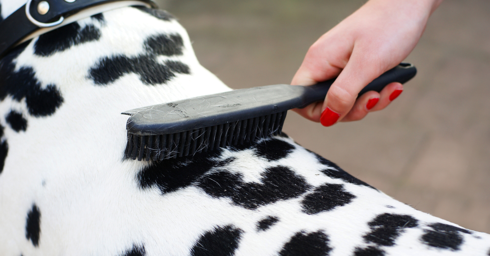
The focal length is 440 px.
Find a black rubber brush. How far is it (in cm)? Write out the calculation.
Position in the image: (227, 117)
Edges: (129, 141), (416, 70)
Span in pixels = √((416 − 129)² + (141 − 70)²) = 296 px
Real span ≈ 21.5 cm
Distance = focal length × real span ÷ span in pixels = 440 × 21.5 ÷ 296 = 32.0 cm
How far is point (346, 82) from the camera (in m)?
0.386
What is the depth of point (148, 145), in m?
0.299
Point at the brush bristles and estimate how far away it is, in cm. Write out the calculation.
Position in the image: (203, 139)
Edges: (126, 152), (283, 122)
Span in pixels = √((283 − 126)² + (152 − 122)²) = 160 px
Real span ≈ 11.7 cm
Distance = focal length × real span ÷ span in pixels = 440 × 11.7 ÷ 160 = 32.2 cm
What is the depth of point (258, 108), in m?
0.325
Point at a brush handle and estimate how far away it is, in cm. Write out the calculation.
Position in the image: (374, 85)
Edges: (303, 96), (416, 71)
Span in pixels = √((416 − 303)² + (96 − 71)²) = 116 px
Real span ≈ 11.1 cm
Distance = focal length × real span ÷ span in pixels = 440 × 11.1 ÷ 116 = 42.1 cm
